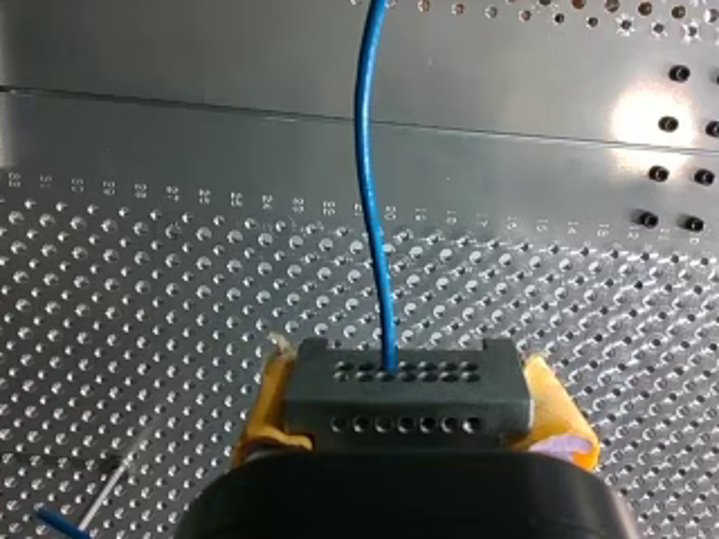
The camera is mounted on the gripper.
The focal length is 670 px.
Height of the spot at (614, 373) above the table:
0 mm
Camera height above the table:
431 mm
